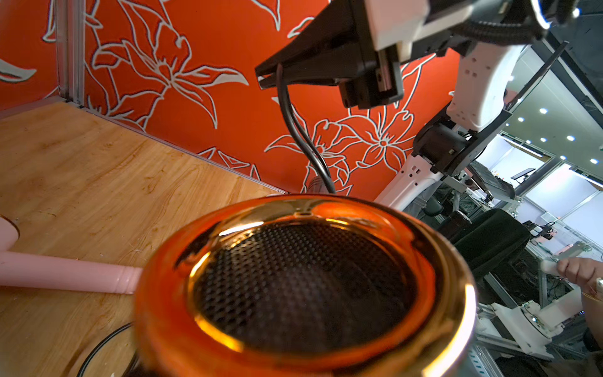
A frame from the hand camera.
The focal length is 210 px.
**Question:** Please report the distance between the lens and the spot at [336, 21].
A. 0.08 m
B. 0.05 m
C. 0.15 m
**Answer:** C.

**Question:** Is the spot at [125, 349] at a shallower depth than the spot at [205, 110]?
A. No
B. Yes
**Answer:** B.

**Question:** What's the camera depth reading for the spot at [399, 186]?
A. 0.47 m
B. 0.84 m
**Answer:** A.

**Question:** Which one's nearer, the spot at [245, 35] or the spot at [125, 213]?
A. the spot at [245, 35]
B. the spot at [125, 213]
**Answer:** B.

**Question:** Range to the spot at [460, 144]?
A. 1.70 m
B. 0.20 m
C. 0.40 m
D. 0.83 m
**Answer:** C.

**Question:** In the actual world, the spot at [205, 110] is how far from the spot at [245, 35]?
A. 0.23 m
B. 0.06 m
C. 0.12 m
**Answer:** A.

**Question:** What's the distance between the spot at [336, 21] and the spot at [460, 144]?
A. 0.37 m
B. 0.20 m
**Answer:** A.

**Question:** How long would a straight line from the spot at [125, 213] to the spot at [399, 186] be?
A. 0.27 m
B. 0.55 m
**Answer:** B.

